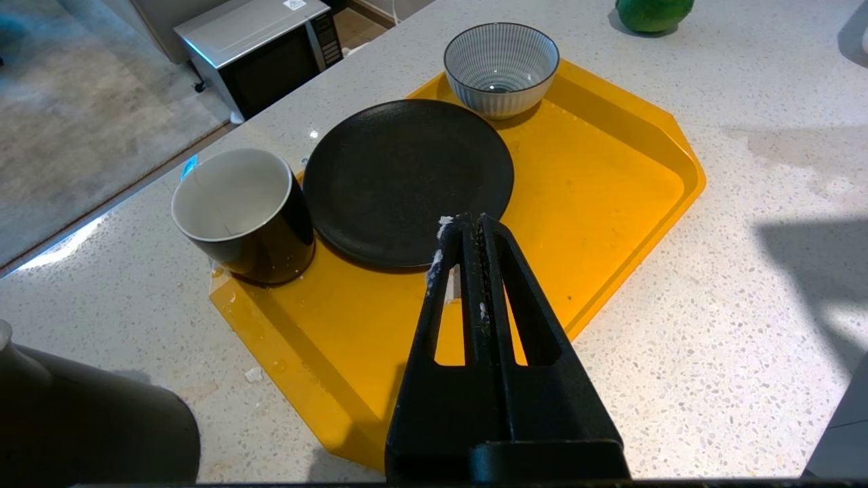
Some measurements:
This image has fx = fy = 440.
**Question:** width of the black mug?
A. 8 centimeters
B. 5 centimeters
**Answer:** A.

**Question:** How far into the scene is the yellow tray, counting from the camera?
A. 341 centimeters
B. 172 centimeters
C. 86 centimeters
D. 43 centimeters
**Answer:** D.

**Question:** For this image, determine the depth of the round black plate.
A. 10 centimeters
B. 21 centimeters
C. 44 centimeters
D. 5 centimeters
**Answer:** C.

